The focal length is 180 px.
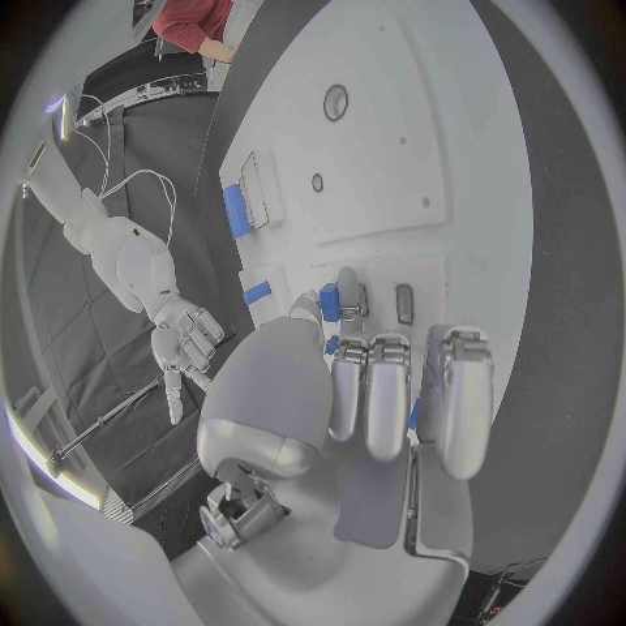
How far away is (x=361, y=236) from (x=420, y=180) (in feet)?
0.18

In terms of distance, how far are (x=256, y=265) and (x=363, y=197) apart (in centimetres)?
21.5

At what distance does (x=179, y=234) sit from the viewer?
76.5 cm

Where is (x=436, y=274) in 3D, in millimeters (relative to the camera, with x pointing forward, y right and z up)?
(88, 71, 19)

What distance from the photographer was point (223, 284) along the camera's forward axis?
552mm

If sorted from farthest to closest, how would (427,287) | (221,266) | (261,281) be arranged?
1. (221,266)
2. (261,281)
3. (427,287)

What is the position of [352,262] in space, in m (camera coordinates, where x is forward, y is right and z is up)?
(0.131, 0.029, 0.032)

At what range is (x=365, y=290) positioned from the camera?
0.13 metres

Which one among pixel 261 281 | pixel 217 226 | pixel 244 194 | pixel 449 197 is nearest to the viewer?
pixel 449 197

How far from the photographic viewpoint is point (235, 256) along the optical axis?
1.203 feet

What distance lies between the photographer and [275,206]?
0.17 meters

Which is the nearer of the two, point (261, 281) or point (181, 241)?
point (261, 281)

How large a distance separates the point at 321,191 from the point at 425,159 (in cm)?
7.9

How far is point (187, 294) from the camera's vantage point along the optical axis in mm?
862

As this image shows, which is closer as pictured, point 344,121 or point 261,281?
point 344,121

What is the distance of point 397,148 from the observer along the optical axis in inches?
2.98

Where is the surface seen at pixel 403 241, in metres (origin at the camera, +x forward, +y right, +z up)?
(0.102, 0.057, 0.037)

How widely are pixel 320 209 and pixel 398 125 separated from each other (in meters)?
0.08

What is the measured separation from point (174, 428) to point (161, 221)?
0.99m

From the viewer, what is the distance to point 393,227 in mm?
97

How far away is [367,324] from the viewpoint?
141mm

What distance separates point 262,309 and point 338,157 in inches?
8.71

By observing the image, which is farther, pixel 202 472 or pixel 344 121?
pixel 202 472
